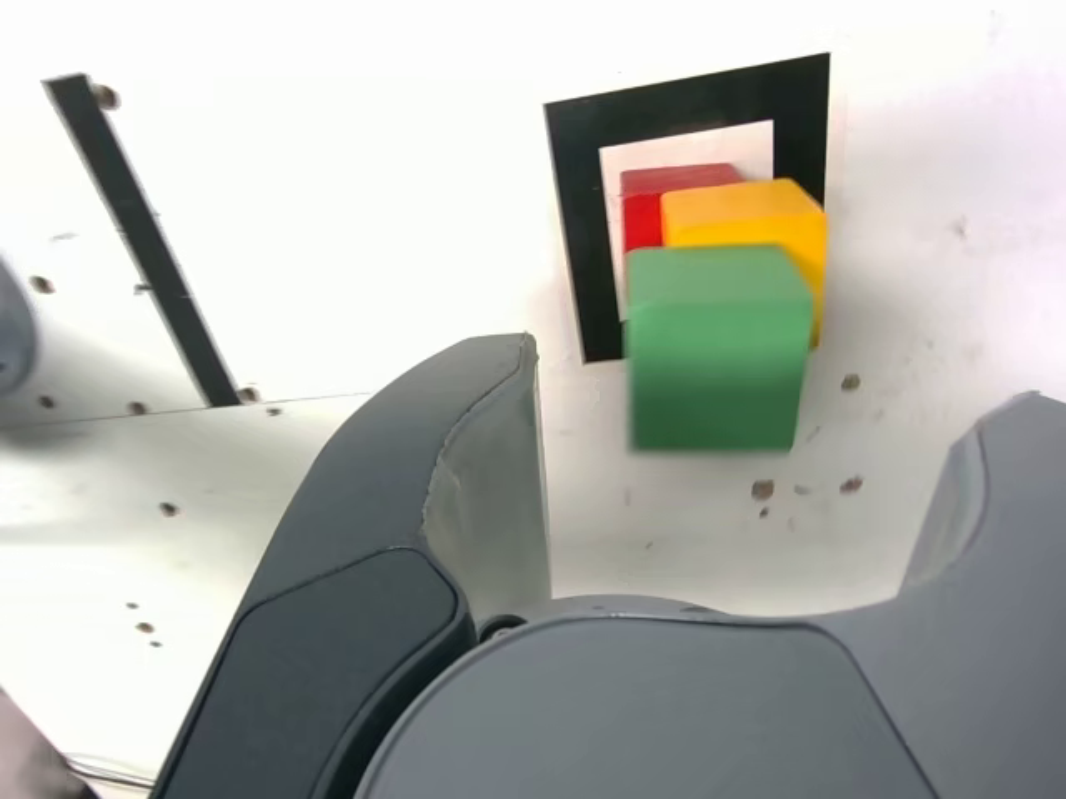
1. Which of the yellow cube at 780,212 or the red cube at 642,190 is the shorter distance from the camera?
The yellow cube.
